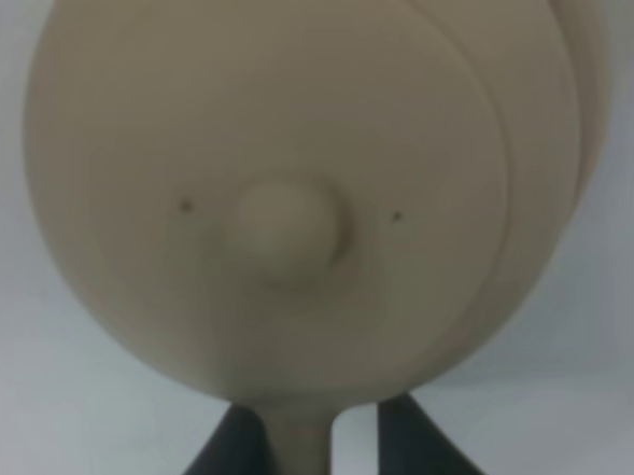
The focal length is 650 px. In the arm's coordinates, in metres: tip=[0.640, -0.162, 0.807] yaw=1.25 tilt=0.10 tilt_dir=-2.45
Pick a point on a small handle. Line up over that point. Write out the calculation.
Small handle: at (300, 469)
Where the gripper would land: (305, 422)
Error right in the image ≈ 0.000 m
Error up in the image ≈ 0.000 m
Image right, in the arm's axes = (cos(yaw), sin(yaw)) = (cos(1.25), sin(1.25)) = (0.315, 0.949)
Image up, in the arm's axes = (-sin(yaw), cos(yaw)) = (-0.949, 0.315)
Move = error right * image right + error up * image up = 0.000 * (0.315, 0.949) + 0.000 * (-0.949, 0.315) = (0.000, 0.000) m
Goal = tip + move = (0.640, -0.162) + (0.000, 0.000) = (0.640, -0.162) m
Distance to move = sqrt(0.000^2 + 0.000^2) = 0.000 m
Already lined up (within 0.02 m)? 0.000 < 0.02, so yes
